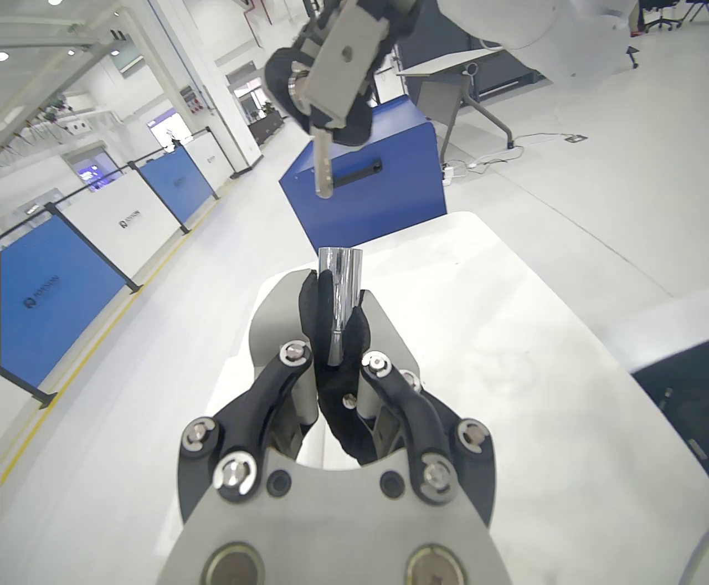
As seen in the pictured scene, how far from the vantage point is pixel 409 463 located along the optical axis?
2.43 inches

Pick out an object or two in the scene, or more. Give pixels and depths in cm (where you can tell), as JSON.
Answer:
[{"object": "key", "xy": [321, 166]}, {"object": "chrome lock cylinder", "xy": [340, 274], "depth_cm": 11.6}]

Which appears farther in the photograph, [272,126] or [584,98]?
[272,126]

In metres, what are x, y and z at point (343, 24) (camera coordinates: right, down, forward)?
(0.002, -0.114, 0.104)

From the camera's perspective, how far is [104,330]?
259.5 centimetres

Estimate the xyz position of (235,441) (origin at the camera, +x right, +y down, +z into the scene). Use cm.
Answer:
(-2.6, 3.6, 6.5)

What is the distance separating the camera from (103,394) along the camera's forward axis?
5.859 ft

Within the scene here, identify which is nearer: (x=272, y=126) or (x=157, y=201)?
(x=157, y=201)

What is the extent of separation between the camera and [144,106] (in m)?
4.917

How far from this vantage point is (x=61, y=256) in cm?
240.3

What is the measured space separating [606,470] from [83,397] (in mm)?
2767

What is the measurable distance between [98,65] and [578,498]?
25.235ft

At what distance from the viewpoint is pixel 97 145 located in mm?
4628

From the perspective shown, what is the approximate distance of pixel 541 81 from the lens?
316.4 centimetres

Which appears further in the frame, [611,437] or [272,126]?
[272,126]

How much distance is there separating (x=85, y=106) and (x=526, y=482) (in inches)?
302.82

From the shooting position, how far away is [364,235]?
766 mm

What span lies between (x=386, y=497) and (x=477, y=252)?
1.828 feet
